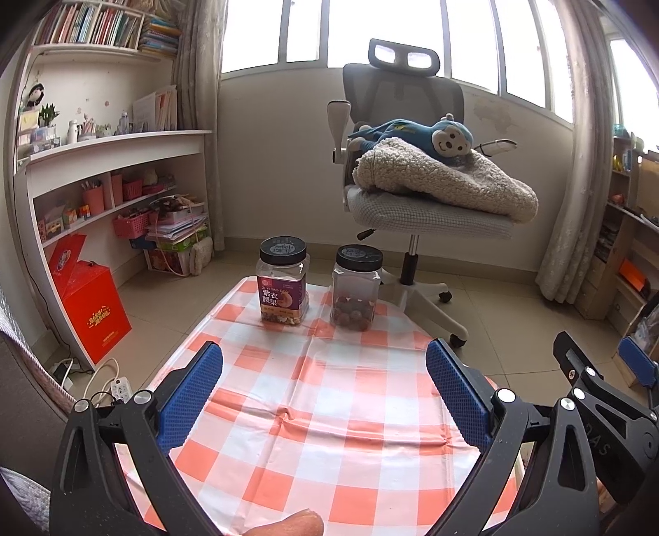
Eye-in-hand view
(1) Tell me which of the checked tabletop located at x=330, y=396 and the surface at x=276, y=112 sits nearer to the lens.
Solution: checked tabletop located at x=330, y=396
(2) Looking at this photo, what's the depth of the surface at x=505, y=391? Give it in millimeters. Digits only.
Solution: 65
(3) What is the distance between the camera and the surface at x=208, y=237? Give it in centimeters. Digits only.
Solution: 130.8
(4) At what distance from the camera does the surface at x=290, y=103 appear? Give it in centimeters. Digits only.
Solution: 109.1
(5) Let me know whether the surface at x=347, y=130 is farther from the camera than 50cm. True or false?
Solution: True
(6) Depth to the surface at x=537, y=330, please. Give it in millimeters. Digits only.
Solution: 876
